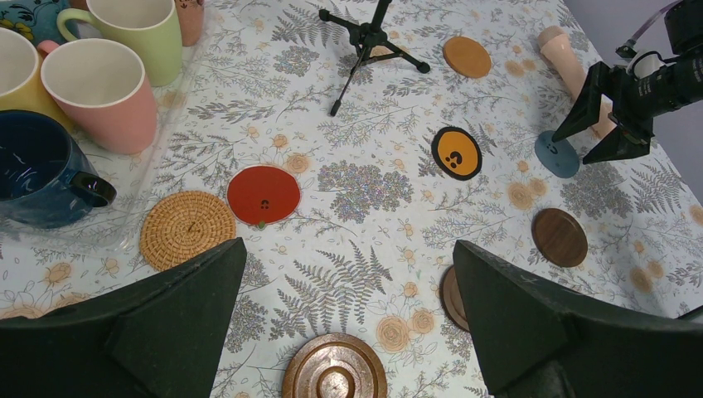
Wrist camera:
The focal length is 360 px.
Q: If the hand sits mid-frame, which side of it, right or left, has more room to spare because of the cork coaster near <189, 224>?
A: right
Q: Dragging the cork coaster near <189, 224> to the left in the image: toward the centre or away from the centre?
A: away from the centre
